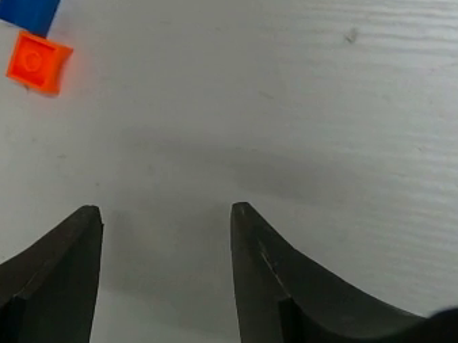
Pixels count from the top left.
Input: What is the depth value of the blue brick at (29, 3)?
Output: 17.1 centimetres
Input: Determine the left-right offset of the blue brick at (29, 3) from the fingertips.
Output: left: 4.4 centimetres
